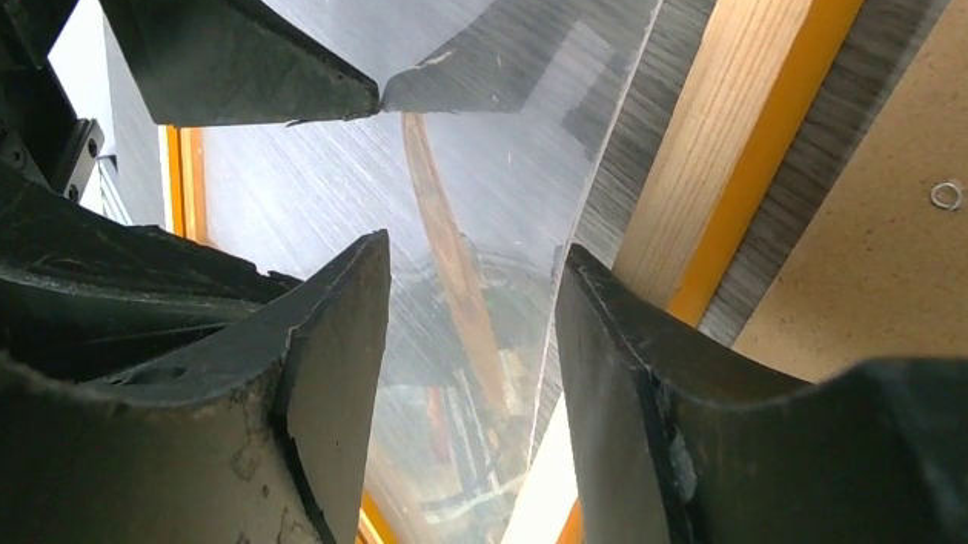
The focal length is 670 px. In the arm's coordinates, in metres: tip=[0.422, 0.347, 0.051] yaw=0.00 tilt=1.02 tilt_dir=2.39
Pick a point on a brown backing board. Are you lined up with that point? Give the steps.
Brown backing board: pixel (913, 278)
Spot straight below the gripper: (573, 219)
Error right in the picture ≈ 0.078 m
Error up in the picture ≈ 0.011 m (measured parallel to the ground, though from here the point appears below the landing spot)
Picture right, in the arm's axes = (cos(yaw), sin(yaw)) = (cos(0.00), sin(0.00)) = (1.000, 0.000)
Picture up, in the arm's axes = (-sin(yaw), cos(yaw)) = (0.000, 1.000)
Move = error right * picture right + error up * picture up = 0.078 * (1.000, 0.000) + 0.011 * (0.000, 1.000) = (0.078, 0.011) m
Target = tip + move = (0.422, 0.347) + (0.078, 0.011) = (0.500, 0.358) m
Length of the move = sqrt(0.078^2 + 0.011^2) = 0.079 m
Lined up (within 0.02 m)? 0.079 >= 0.02, so no
